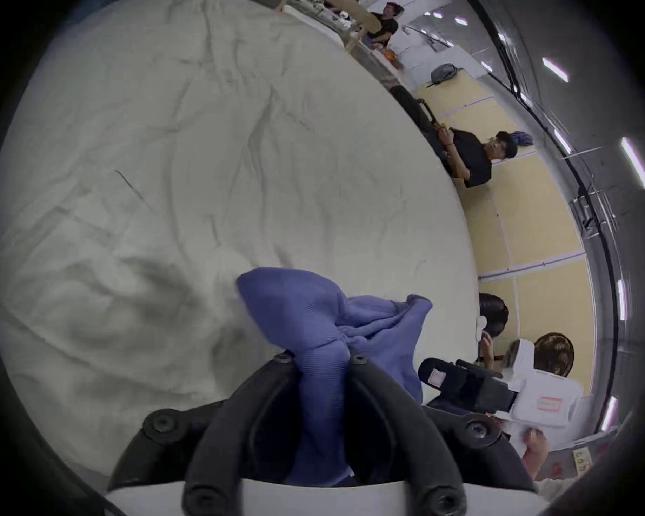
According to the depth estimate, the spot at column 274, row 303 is 4.0 inches from the camera.
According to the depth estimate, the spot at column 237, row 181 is 6.6 inches from the camera.
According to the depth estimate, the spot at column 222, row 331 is 5.4 inches from the camera.
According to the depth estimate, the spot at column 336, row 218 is 9.7 inches from the camera.
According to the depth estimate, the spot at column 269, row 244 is 7.1 inches from the camera.
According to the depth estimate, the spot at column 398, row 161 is 17.4 inches from the camera.
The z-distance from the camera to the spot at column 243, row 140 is 7.0 inches.
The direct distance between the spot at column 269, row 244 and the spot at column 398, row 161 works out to 16.6 inches.
